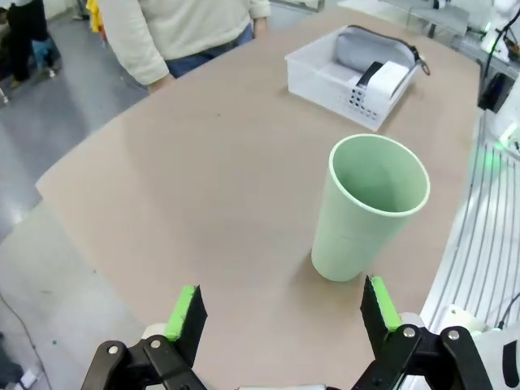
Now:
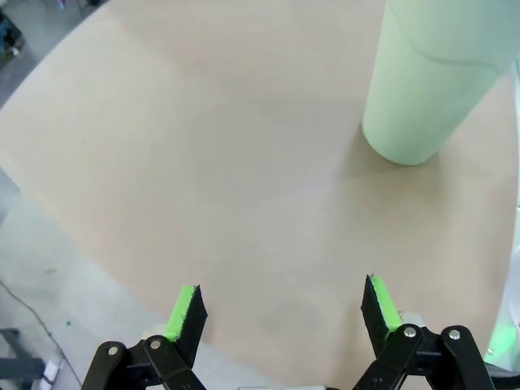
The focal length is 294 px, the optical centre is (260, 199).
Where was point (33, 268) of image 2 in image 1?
[31, 284]
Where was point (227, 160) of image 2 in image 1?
[221, 258]
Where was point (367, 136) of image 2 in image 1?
[312, 256]
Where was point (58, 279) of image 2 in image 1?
[52, 301]
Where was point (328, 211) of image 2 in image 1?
[276, 301]
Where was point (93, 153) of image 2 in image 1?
[132, 230]
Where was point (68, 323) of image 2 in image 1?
[54, 342]
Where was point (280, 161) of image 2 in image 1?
[253, 264]
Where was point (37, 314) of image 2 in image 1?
[26, 326]
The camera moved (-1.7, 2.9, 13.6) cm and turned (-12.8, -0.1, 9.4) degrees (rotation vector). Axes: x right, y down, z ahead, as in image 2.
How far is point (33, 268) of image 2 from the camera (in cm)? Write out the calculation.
In image 1: (31, 284)
Lens distortion: too large to triangulate
Depth ≈ 108.9 cm
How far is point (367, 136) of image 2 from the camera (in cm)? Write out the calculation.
In image 1: (312, 256)
Lens distortion: too large to triangulate
Depth ≈ 21.9 cm
